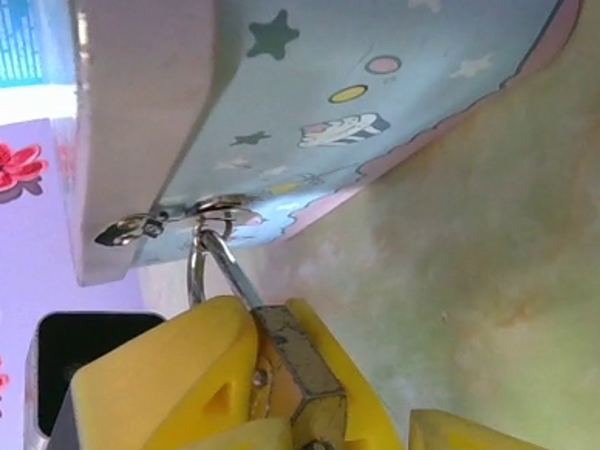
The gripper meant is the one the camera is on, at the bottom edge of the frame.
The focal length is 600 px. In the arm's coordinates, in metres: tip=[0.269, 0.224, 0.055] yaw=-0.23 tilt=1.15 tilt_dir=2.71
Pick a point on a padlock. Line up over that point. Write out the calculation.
Padlock: pixel (294, 376)
Where the gripper would land: (563, 376)
Gap right in the image ≈ -0.009 m
Gap up in the image ≈ 0.008 m
Image right, in the arm's axes = (cos(yaw), sin(yaw)) = (cos(-0.23), sin(-0.23)) = (0.974, -0.228)
Image up, in the arm's axes = (-sin(yaw), cos(yaw)) = (0.228, 0.974)
Move = gap right * image right + gap up * image up = -0.009 * (0.974, -0.228) + 0.008 * (0.228, 0.974) = (-0.007, 0.010) m
New position = tip + move = (0.269, 0.224) + (-0.007, 0.010) = (0.262, 0.234) m
Length of the move = sqrt((-0.007)^2 + 0.010^2) = 0.012 m
Lined up to begin with (within 0.02 m)? 0.012 < 0.02, so yes
